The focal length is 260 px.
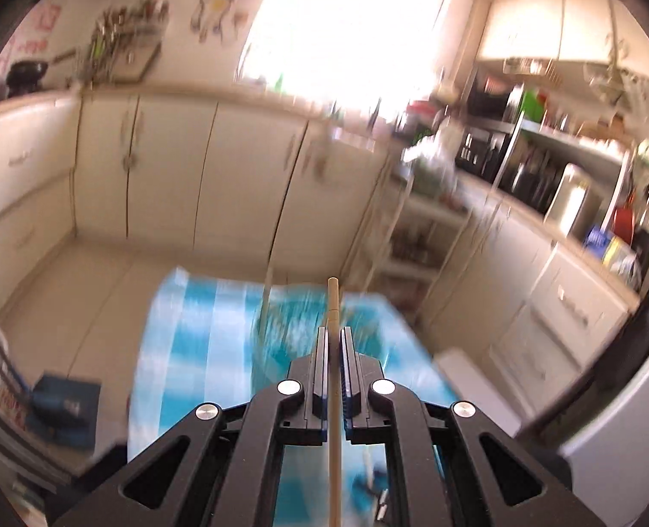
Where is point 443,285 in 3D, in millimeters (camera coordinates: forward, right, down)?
(1125, 547, 99)

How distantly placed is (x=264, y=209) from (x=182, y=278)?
702 millimetres

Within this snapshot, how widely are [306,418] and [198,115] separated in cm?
109.7

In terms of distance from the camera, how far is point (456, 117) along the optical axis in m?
1.07

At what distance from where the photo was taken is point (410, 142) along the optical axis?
1.36m

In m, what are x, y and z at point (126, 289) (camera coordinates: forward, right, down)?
(0.863, -0.822, 0.103)

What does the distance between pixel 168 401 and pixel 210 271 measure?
38.45 inches

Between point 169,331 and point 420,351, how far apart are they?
1.498 ft

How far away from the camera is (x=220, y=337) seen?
373 mm

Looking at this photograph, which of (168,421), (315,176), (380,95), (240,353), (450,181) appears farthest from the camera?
(380,95)

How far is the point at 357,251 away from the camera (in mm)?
1205

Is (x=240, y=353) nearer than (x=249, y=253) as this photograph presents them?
Yes

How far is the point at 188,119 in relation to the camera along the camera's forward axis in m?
0.82

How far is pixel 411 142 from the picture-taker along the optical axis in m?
1.36

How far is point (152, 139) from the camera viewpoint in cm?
82.6

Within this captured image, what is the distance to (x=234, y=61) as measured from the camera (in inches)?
43.83

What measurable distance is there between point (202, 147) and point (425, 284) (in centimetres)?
117.1

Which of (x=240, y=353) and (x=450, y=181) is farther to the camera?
(x=450, y=181)

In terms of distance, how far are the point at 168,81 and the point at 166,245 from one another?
0.98 m

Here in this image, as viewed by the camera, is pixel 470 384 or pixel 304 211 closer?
pixel 470 384

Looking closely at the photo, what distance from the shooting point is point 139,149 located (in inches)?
32.61

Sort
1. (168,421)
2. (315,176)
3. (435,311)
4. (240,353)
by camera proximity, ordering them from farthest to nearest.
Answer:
(435,311), (315,176), (240,353), (168,421)

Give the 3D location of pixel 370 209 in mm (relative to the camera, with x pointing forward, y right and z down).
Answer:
(1161, 206, -244)
